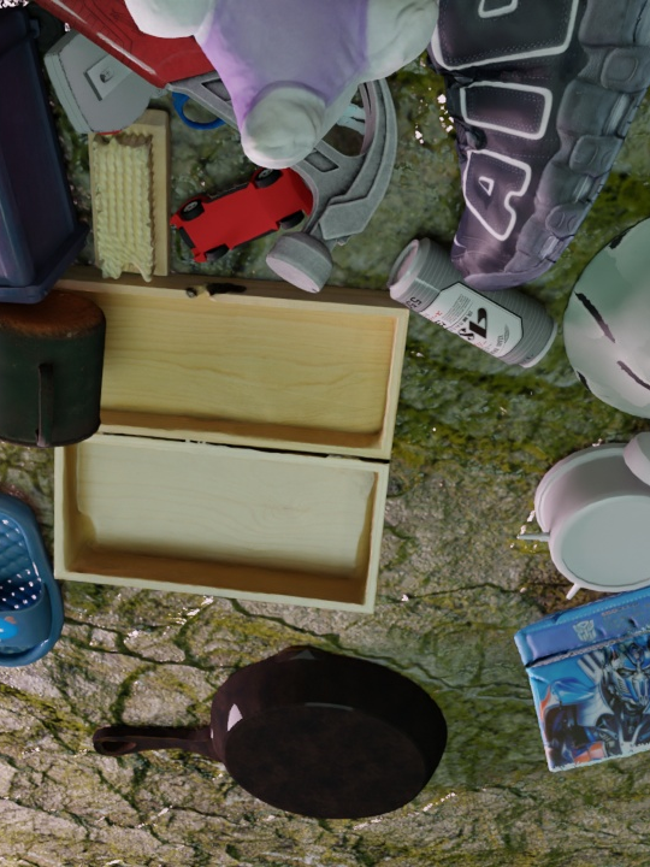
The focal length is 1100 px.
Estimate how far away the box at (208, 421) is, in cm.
80.2
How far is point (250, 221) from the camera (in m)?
0.69
